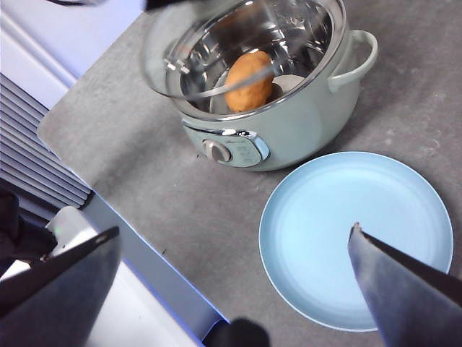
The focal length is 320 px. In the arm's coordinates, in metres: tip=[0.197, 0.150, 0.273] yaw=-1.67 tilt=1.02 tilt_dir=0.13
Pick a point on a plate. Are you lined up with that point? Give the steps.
Plate: at (317, 231)
Spot straight below the gripper: (322, 336)
Offset right in the image ≈ 0.012 m
Offset up in the image ≈ 0.111 m
Image right, in the arm's axes = (cos(yaw), sin(yaw)) = (cos(-1.67), sin(-1.67)) = (-0.099, -0.995)
Image up, in the arm's axes = (-sin(yaw), cos(yaw)) = (0.995, -0.099)
Move = offset right · image right + offset up · image up = 0.012 · (-0.099, -0.995) + 0.111 · (0.995, -0.099) = (0.109, -0.023) m
New position = tip + move = (0.197, 0.150) + (0.109, -0.023) = (0.306, 0.127) m
Length of the move = √(0.109² + (-0.023)²) = 0.111 m
Lined up (within 0.02 m)? 0.111 ≥ 0.02, so no
